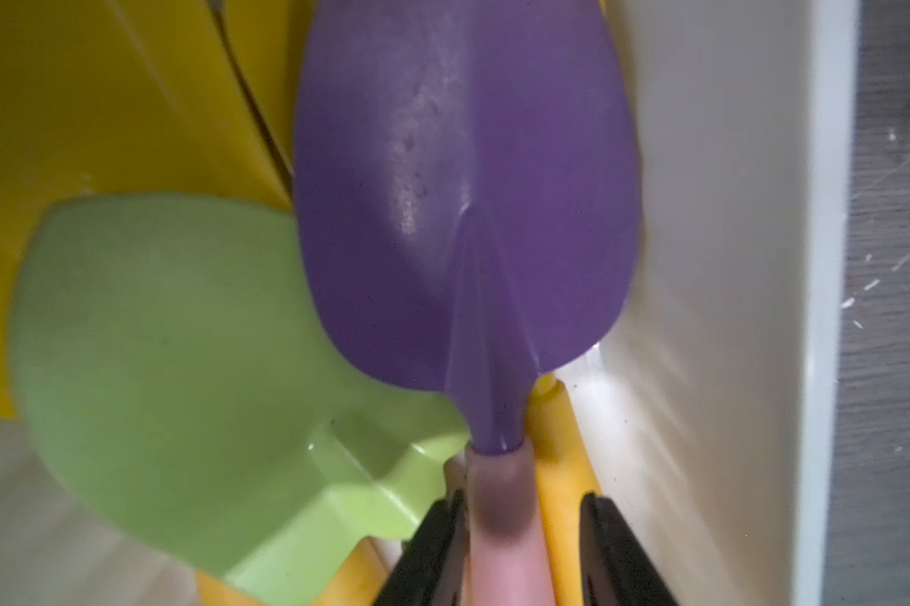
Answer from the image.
Operator: In the approach direction, what's the distance between the fingertips and the purple shovel seen at [461, 154]?
Robot: Ignoring sideways offset, the purple shovel seen at [461, 154] is ahead of the fingertips along the gripper's pointing direction by 0.9 cm.
Operator: how much sideways and how much vertical for the gripper to target the green shovel seen at [178, 350]
Robot: The end effector points straight at the green shovel seen at [178, 350] after shifting 6.0 cm to the left and 4.5 cm up.
Operator: Depth estimate for the green shovel seen at [178, 350], please.
Robot: The camera sees the green shovel seen at [178, 350] at a depth of 7.5 cm.
Operator: need to line up on the purple shovel seen at [461, 154], how much each way
Robot: Relative to where the gripper currently aims, the purple shovel seen at [461, 154] lies 0.8 cm to the left and 7.6 cm up.
